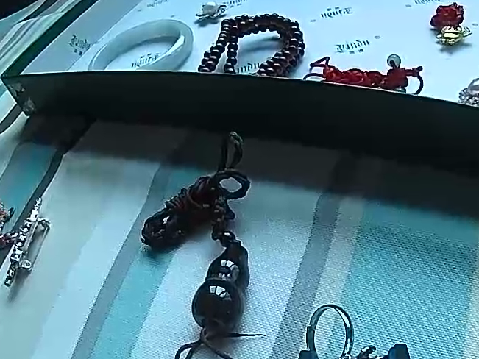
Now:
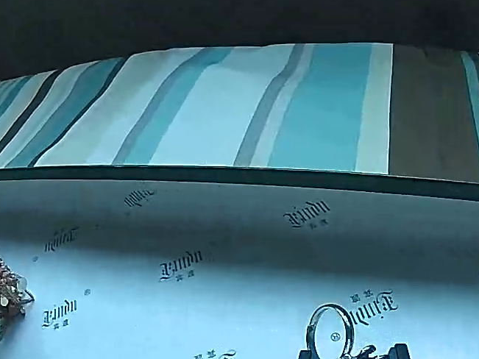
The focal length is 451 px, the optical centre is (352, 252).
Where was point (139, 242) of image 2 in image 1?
out of view
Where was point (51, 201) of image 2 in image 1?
out of view
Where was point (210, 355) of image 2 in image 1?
out of view
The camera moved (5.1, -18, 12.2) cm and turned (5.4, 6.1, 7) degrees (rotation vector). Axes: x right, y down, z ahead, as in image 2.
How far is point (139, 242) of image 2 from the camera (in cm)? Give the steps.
In image 1: out of view, so can't triangulate
Estimated depth: about 17.9 cm
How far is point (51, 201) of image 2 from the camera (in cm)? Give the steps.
In image 1: out of view, so can't triangulate
Estimated depth: about 17.7 cm
